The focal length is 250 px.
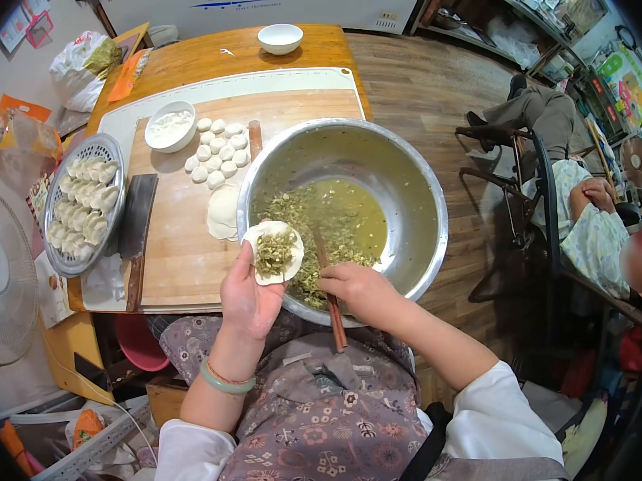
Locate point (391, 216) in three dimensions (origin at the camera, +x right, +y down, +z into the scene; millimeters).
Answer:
(144, -48, 489)

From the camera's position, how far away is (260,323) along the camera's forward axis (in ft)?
0.866

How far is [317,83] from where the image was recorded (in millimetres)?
566

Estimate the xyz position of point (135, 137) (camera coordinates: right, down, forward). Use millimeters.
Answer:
(-478, -263, 461)

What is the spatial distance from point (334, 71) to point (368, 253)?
0.517 m

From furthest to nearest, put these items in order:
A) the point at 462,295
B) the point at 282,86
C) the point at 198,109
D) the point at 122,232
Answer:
1. the point at 462,295
2. the point at 282,86
3. the point at 198,109
4. the point at 122,232

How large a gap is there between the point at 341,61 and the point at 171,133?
52.2 centimetres

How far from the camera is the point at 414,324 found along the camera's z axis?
0.299 metres

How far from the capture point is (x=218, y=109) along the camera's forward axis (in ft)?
1.618

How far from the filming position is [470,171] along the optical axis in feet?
4.056

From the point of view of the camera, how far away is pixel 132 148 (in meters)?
0.458

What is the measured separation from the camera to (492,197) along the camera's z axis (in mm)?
1214

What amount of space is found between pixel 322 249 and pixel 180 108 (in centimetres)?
45.2

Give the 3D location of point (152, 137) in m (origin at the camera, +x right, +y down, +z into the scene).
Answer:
(-0.380, -0.231, 0.426)

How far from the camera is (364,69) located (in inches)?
48.98

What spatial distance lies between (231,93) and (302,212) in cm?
39.1

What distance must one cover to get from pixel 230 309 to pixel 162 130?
47.2cm

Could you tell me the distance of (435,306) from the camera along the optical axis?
1020mm

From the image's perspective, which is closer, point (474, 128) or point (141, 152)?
point (141, 152)

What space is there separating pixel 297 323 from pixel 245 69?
2.210 ft

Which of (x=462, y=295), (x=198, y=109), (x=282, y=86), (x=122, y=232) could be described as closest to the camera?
(x=122, y=232)

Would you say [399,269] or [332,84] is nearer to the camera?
[399,269]

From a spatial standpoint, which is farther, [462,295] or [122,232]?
[462,295]
